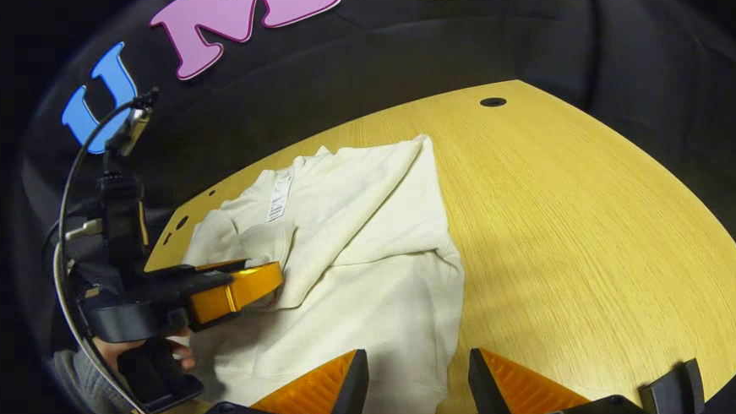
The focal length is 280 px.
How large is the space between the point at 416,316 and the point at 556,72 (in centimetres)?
74.7

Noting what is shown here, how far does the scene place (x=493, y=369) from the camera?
99mm

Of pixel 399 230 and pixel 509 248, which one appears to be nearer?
pixel 509 248

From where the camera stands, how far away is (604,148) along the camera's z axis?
268 mm

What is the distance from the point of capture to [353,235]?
315mm

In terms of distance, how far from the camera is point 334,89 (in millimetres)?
565

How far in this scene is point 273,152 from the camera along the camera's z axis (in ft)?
2.247

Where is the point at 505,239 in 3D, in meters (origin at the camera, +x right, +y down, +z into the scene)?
(0.133, 0.034, 0.235)

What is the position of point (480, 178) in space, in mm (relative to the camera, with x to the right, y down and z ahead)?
(139, -43, 317)

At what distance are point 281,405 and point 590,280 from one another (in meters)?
0.244

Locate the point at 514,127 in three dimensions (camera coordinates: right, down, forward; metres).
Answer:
(0.234, -0.159, 0.384)

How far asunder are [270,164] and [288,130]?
104mm

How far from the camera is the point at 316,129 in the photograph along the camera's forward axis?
2.138 feet

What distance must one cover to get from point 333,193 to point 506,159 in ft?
0.841

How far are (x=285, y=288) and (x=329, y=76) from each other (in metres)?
0.499

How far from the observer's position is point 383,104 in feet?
2.036

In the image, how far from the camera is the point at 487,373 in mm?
97

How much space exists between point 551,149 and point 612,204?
13.6 cm

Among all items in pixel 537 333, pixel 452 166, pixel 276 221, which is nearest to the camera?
pixel 537 333

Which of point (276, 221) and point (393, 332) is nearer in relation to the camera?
point (393, 332)

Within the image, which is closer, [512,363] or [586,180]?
[512,363]

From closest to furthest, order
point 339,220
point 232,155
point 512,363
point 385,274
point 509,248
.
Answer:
point 512,363 < point 509,248 < point 385,274 < point 339,220 < point 232,155

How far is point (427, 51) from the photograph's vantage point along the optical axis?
51.1cm
